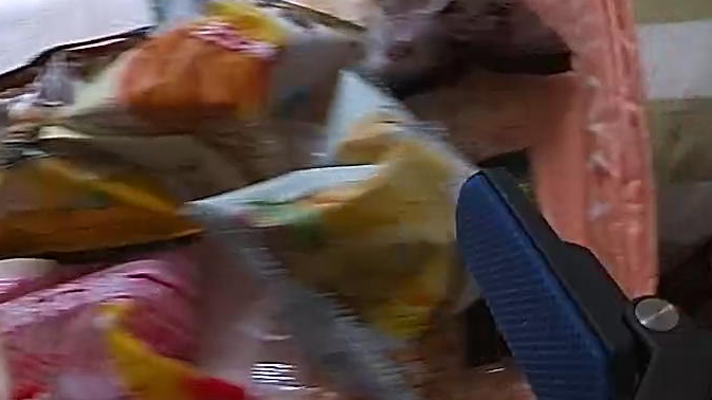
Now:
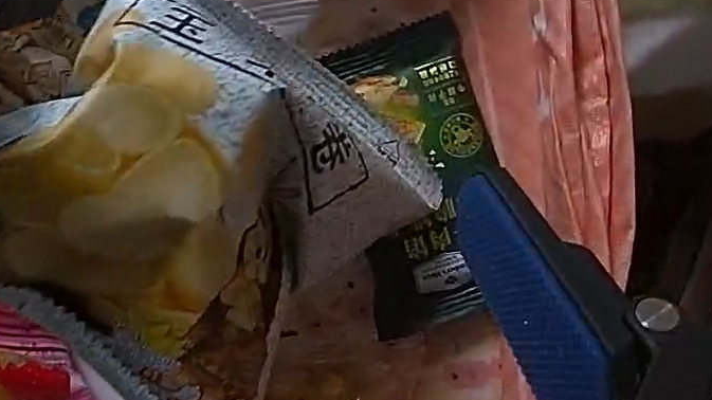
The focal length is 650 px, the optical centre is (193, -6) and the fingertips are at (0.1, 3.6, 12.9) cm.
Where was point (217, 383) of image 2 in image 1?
[424, 361]
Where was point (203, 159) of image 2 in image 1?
[446, 209]
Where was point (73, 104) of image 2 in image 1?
[368, 168]
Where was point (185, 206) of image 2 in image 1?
[437, 237]
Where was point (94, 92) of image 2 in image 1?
[388, 161]
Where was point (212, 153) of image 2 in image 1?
[449, 206]
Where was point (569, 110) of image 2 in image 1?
[618, 209]
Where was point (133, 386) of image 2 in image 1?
[371, 364]
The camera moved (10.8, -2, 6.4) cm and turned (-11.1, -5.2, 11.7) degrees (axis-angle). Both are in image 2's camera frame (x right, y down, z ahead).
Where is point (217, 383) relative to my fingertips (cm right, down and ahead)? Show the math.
Same point in image 1: (424, 361)
Lens distortion: too large to triangulate
Depth ≈ 12.9 cm
Right of the camera ≈ 0.6 cm
Down from the camera ≈ 8.9 cm
From the fingertips = (right, down, depth) - fingertips = (0.6, 8.9, 12.9) - (0.1, 3.6, 12.9) = (0.5, 5.3, 0.0) cm
If I closed now, would that point be between the fingertips? no
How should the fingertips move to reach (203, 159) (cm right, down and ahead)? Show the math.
Same point in image 1: (446, 209)
Lens distortion: too large to triangulate
Depth ≈ 13.0 cm
Right of the camera = (x - centre x) × depth / focal length = (203 - 193) × 13.0 / 650 = 0.2 cm
Down from the camera = (y - centre y) × depth / focal length = (159 - (-6)) × 13.0 / 650 = 3.3 cm
From the fingertips = (right, down, depth) - fingertips = (0.2, 3.3, 13.0) - (0.1, 3.6, 12.9) = (0.1, -0.3, 0.1) cm
If I closed now, would that point be between the fingertips? yes
